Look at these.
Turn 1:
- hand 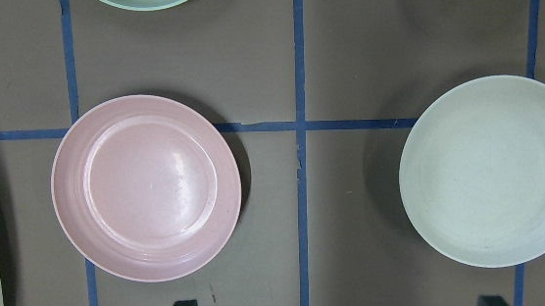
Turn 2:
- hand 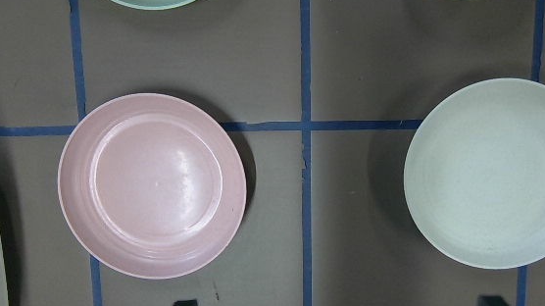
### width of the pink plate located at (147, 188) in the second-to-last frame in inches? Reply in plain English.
8.0 inches or so.

